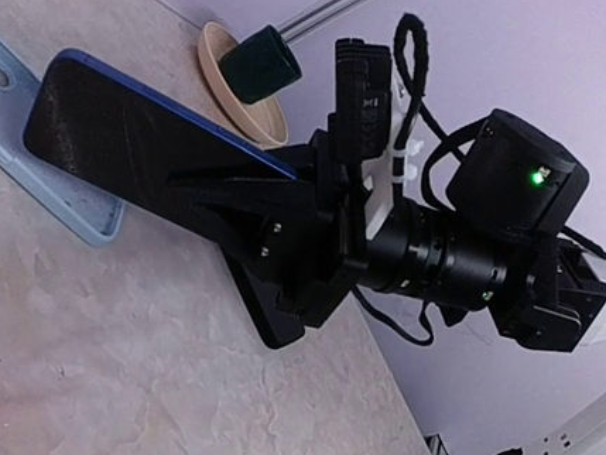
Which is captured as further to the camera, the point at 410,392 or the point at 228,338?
the point at 410,392

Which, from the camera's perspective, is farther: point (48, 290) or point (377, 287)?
point (377, 287)

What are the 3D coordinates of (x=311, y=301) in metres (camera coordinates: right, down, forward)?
(0.004, 0.039, 0.259)

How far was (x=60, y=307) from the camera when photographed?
0.240 meters

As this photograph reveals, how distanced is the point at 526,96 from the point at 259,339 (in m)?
0.585

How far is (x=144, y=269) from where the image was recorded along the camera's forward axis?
325 mm

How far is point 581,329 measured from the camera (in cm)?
28.9

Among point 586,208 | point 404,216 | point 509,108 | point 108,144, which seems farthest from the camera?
point 509,108

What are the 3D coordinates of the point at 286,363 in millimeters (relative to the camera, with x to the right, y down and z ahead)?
(-16, 121, 435)

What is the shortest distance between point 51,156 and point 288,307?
0.151 metres

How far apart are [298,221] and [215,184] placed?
0.047 meters

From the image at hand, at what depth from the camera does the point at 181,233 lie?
15.36 inches

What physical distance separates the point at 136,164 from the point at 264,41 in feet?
1.451

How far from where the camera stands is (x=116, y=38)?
0.434 m

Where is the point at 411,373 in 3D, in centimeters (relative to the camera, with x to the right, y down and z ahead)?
(17.5, 23.7, 77.4)

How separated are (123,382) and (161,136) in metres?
0.132

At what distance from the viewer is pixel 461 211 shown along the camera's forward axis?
27.7 cm

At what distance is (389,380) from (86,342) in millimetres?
524

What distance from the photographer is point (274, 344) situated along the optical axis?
1.385 feet

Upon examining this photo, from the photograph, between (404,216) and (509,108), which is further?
(509,108)

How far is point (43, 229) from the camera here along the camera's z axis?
0.255 metres

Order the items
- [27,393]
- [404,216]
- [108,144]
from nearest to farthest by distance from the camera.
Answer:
[27,393]
[108,144]
[404,216]

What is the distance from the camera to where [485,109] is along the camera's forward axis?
74.7cm
